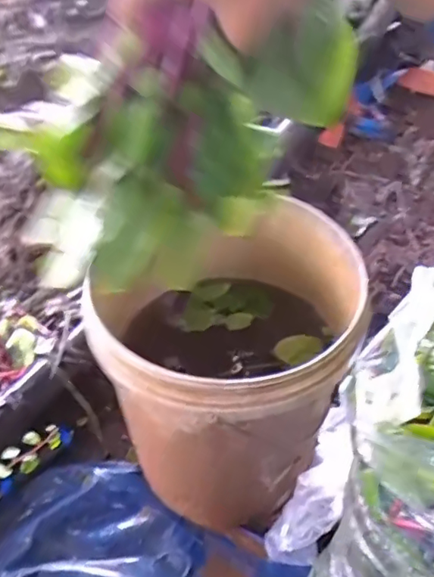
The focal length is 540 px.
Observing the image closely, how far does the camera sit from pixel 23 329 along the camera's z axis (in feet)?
2.969

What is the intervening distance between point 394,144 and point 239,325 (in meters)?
0.950

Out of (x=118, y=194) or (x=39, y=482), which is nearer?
(x=118, y=194)

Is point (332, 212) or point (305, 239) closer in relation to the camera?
point (305, 239)

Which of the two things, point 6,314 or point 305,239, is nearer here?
point 305,239

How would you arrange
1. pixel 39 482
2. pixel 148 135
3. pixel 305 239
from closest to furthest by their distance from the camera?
pixel 148 135 → pixel 305 239 → pixel 39 482

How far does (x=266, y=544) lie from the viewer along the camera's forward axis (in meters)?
0.720

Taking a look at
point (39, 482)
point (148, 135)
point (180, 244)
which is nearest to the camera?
point (148, 135)

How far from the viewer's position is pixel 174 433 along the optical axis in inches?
22.78

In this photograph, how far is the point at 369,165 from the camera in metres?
1.358

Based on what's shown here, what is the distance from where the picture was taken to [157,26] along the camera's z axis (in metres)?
0.328

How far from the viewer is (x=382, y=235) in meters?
1.182

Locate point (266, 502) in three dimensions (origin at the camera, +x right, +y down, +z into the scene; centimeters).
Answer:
(6.6, 28.9, 72.8)

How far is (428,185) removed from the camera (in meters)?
1.347

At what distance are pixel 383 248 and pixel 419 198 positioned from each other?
0.726 ft

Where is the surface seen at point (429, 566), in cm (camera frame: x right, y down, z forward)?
(14.6, 19.2, 37.5)

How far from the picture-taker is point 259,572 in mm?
732

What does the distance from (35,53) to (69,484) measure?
122.7cm

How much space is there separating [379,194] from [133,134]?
1.034 m

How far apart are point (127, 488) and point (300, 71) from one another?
0.635m

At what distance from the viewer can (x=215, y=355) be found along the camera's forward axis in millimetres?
706

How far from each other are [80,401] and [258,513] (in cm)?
32.4

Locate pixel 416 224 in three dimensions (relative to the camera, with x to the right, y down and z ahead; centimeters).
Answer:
(44.6, -14.3, 120.3)
